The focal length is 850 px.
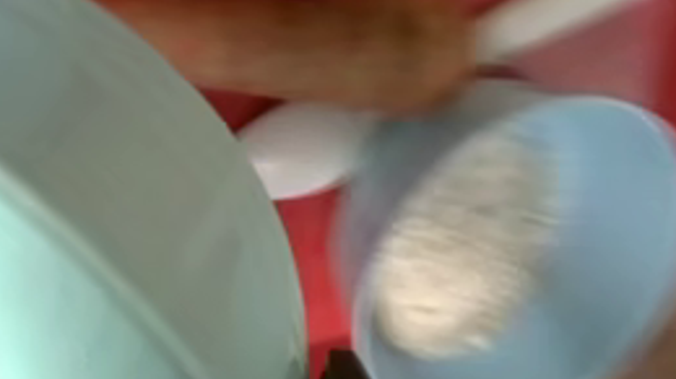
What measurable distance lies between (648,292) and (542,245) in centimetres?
3.9

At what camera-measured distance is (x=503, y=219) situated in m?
0.295

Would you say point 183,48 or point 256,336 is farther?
point 183,48

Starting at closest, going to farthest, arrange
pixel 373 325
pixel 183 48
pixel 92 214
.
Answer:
pixel 92 214
pixel 183 48
pixel 373 325

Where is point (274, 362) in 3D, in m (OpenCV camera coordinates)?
(-0.006, 0.016, 0.080)

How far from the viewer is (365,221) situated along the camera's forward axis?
0.254m

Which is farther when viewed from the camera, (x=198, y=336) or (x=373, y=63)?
(x=373, y=63)

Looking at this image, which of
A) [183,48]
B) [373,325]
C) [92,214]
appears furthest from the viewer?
[373,325]

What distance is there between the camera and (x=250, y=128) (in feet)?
0.807

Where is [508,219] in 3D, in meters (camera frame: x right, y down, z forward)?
(0.059, 0.010, 0.296)

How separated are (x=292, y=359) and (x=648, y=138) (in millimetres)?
206

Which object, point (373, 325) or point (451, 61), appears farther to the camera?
point (373, 325)

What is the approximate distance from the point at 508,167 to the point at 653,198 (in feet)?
0.156

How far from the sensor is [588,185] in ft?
0.966

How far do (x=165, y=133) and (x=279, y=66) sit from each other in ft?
0.422

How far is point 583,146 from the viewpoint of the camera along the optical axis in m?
0.280

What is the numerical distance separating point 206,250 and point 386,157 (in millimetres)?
177

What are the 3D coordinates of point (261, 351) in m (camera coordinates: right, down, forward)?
(-0.007, 0.015, 0.079)

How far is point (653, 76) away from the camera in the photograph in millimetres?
308

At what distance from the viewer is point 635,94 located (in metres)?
0.309

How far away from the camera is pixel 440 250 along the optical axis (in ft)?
0.923

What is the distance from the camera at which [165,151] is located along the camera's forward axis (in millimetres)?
86

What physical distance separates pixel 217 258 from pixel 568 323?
24.3cm
